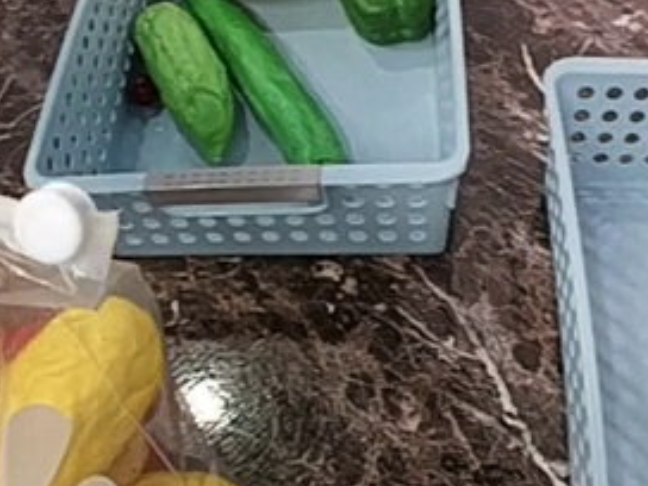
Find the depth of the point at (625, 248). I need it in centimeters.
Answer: Estimated at 41.3 cm.
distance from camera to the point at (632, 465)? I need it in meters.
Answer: 0.350 m, roughly.
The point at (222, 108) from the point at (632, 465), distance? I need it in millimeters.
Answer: I get 285 mm.
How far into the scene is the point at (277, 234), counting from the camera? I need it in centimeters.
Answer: I'd estimate 40.8 cm.
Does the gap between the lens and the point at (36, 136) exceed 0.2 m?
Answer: Yep
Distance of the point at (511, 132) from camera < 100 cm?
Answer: Yep
